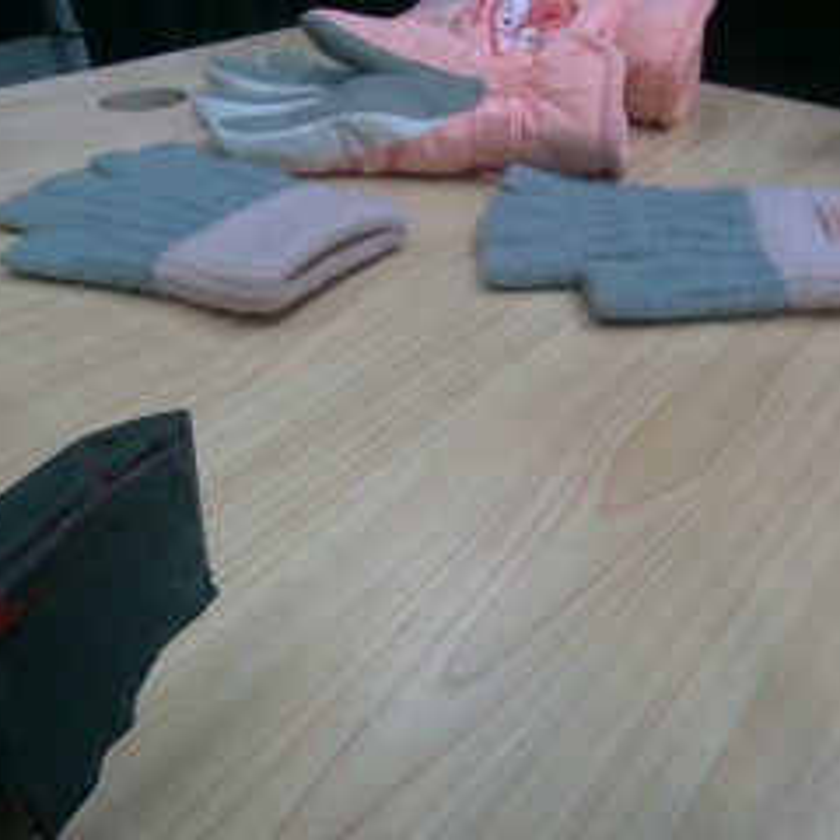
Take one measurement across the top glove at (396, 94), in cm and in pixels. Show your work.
True span ≈ 19.7 cm
Opposite edges: (204, 94), (621, 94)
Span in the image = 621 - 204 = 417 px
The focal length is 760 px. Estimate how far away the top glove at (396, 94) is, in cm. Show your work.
Distance = focal length * true span / span in the image = 760 * 19.7 / 417 = 35.9 cm
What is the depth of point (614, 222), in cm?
28.7
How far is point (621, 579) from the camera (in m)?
0.166
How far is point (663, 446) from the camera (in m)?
0.202
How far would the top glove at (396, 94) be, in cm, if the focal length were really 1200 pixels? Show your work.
Distance = focal length * true span / span in the image = 1200 * 19.7 / 417 = 56.7 cm
